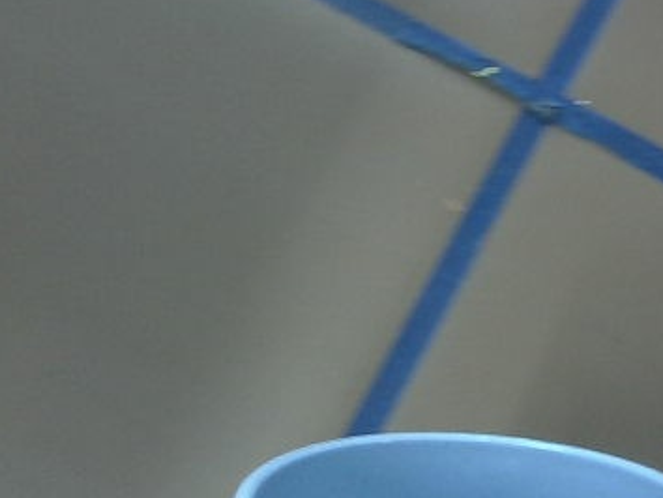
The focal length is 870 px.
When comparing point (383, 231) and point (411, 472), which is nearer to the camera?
point (411, 472)

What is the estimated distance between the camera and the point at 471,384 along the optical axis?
269mm

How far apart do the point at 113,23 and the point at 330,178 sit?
8.7 cm

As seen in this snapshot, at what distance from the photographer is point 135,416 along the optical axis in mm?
274

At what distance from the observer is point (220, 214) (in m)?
0.280

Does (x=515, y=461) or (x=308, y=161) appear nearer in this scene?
(x=515, y=461)

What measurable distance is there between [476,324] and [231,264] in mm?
80

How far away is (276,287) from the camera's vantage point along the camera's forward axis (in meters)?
0.276

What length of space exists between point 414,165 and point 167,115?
0.265 feet

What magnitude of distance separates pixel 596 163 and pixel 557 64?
0.035m

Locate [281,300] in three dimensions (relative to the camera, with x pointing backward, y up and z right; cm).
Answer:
(-27.6, -1.6, -1.5)

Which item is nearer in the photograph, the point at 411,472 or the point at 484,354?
the point at 411,472

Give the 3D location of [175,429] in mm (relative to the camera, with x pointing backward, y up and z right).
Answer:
(-273, -56, -48)

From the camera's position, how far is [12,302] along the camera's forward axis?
0.281 metres

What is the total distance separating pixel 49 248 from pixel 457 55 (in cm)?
14.4

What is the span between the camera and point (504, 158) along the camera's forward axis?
0.276 meters

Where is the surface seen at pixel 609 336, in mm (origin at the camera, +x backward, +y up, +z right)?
(-268, -28, 88)

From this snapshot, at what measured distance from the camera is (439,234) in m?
0.275

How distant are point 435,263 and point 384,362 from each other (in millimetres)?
35

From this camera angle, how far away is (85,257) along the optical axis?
0.921ft

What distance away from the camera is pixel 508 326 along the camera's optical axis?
0.271 metres
